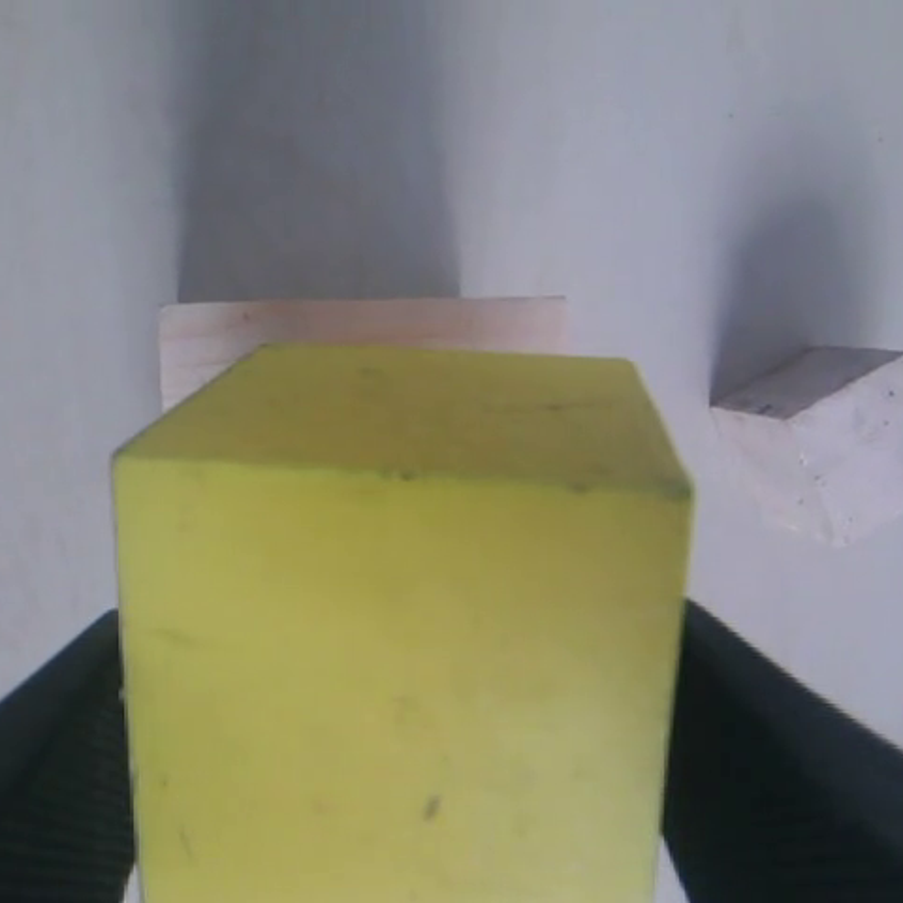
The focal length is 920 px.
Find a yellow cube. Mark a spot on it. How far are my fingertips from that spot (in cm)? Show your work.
Where the fingertips would meet: at (398, 674), depth ≈ 12.0 cm
Yellow cube: at (399, 642), depth ≈ 9.7 cm
Ahead = object depth - fingertip depth = 9.7 - 12.0 = -2.3 cm
Right of the fingertips ≈ 0.0 cm
Down from the fingertips ≈ -1.0 cm
Distance = √(ahead² + right² + down²) = √((-2.3)² + 0.0² + (-1.0)²) = 2.5 cm
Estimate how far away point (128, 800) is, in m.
0.106
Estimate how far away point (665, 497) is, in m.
0.090
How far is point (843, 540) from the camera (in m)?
0.250
